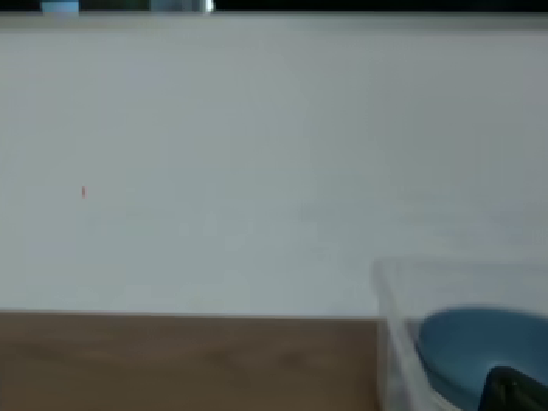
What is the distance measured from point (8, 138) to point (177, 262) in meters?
0.261

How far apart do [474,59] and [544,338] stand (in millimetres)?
312

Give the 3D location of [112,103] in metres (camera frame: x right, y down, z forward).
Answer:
(-0.194, -0.123, 0.591)

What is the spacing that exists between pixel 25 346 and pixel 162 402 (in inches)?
8.01

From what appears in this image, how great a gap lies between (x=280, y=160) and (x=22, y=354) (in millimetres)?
379

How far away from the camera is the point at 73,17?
565 mm

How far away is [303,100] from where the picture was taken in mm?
601

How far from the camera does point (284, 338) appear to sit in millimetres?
617

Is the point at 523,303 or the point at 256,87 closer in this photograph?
the point at 523,303

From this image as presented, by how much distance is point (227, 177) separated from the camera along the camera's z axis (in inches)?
24.43

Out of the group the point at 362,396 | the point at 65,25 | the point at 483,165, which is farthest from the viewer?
the point at 483,165

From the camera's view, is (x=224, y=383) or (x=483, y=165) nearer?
(x=224, y=383)

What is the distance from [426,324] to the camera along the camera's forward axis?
0.453 meters

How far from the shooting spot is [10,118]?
59.0 cm

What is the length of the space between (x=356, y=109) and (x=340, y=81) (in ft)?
0.123

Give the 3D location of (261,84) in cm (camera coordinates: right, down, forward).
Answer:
(-1.6, -14.1, 59.4)

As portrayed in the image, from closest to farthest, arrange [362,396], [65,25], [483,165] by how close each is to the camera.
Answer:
1. [362,396]
2. [65,25]
3. [483,165]

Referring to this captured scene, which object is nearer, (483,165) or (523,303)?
(523,303)

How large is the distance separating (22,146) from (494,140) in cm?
57.1

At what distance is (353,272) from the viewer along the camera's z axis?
65.9cm

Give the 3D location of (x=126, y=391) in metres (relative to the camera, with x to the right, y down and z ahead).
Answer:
(-0.151, 0.191, 0.499)

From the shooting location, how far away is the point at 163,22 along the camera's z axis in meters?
0.571

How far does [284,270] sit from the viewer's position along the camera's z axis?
0.655 m
